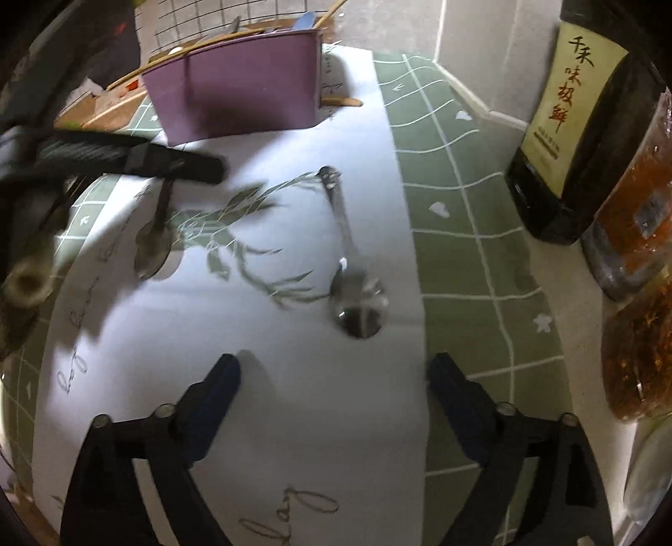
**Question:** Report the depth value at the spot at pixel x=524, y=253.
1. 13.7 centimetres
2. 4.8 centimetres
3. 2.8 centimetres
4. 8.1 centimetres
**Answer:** 1.

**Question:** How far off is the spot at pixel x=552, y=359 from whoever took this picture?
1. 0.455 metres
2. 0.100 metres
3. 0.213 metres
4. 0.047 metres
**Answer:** 2.

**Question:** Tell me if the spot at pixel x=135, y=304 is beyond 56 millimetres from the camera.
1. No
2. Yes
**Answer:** 2.

